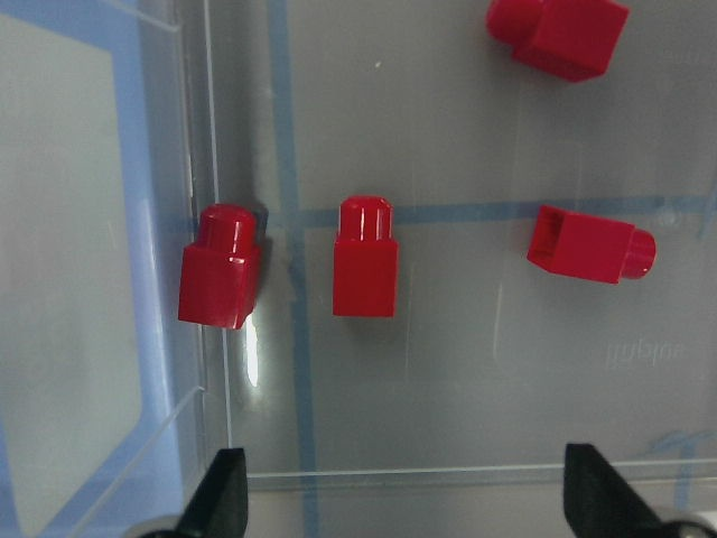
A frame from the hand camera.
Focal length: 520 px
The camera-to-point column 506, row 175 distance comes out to 277 mm.
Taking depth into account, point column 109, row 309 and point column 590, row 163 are 242 mm apart.
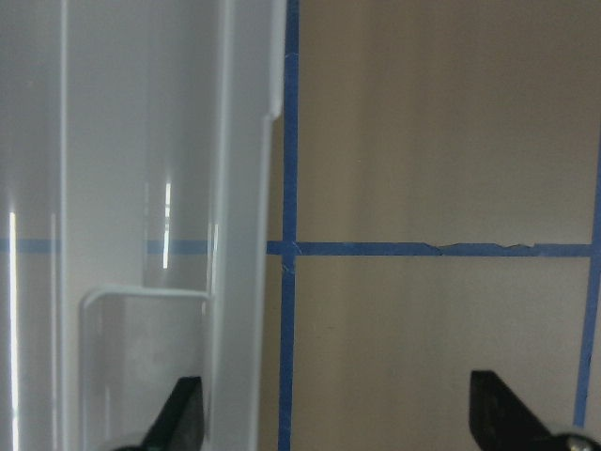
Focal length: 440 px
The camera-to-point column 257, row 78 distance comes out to 305 mm.
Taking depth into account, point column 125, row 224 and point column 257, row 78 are 139 mm apart.
